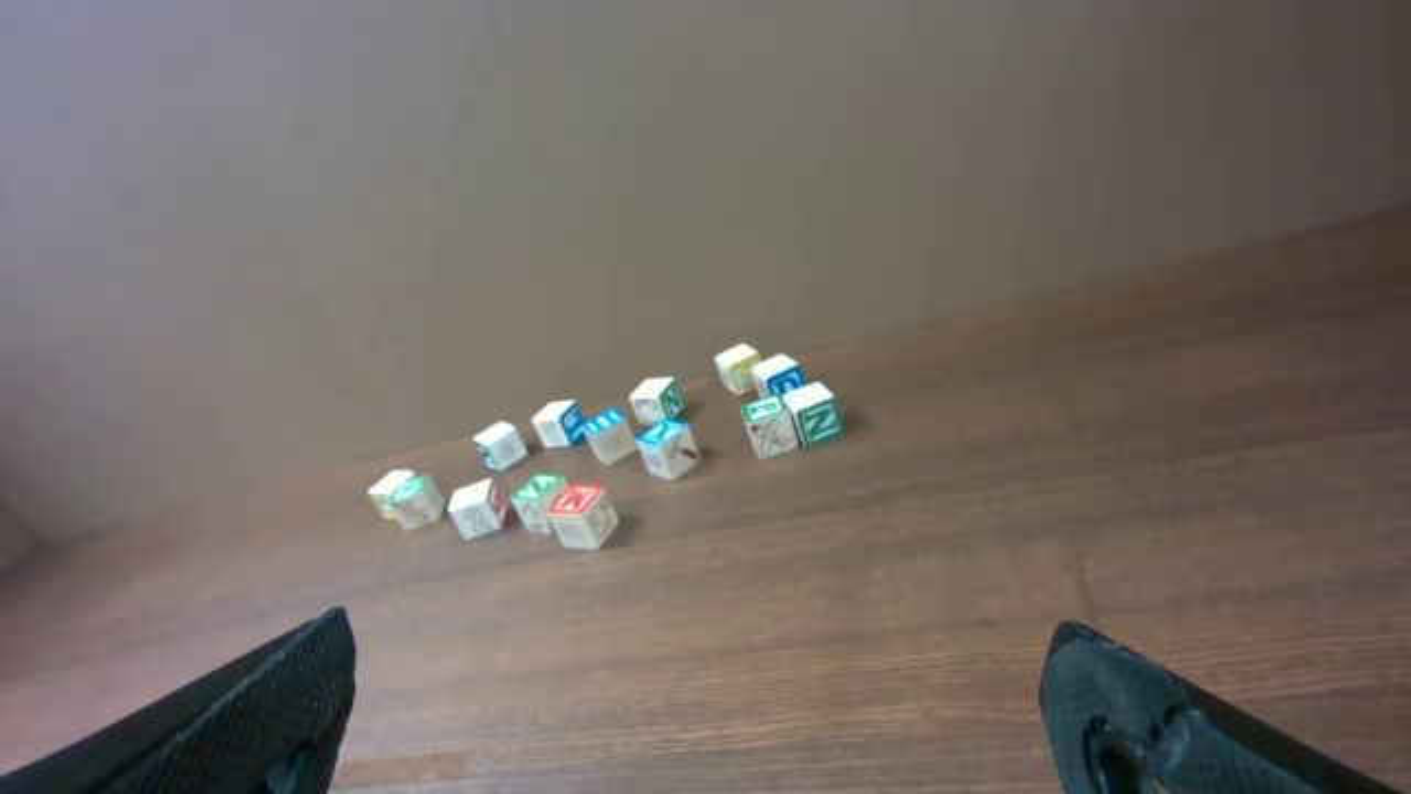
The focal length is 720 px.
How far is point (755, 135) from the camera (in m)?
0.553
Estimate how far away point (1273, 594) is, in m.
0.278
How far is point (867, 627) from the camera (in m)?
0.331
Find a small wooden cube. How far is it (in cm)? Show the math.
Pixel: (580, 510)
Opposite edges: (550, 517), (616, 517)
Apparent span = 616 − 550 = 66 px
True span ≈ 4.3 cm
Depth = focal length × true span / apparent span = 720 × 4.3 / 66 = 46.9 cm
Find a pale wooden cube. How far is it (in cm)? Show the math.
Pixel: (669, 448)
Opposite edges: (644, 462), (693, 438)
Apparent span = √((693 − 644)² + (462 − 438)²) = 55 px
True span ≈ 4.0 cm
Depth = focal length × true span / apparent span = 720 × 4.0 / 55 = 52.4 cm
